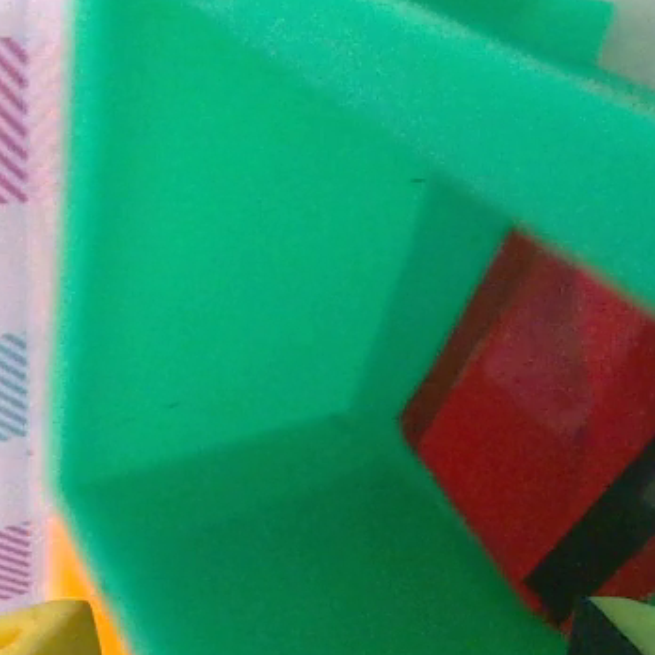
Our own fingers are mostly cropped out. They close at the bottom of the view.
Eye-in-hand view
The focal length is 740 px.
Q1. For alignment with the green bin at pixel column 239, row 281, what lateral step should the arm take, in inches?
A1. 0.7 in to the left

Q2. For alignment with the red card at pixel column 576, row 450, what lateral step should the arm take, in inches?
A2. 1.7 in to the right

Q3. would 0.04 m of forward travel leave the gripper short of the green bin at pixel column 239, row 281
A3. Yes

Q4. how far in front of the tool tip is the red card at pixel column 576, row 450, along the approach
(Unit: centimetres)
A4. ~4.4 cm

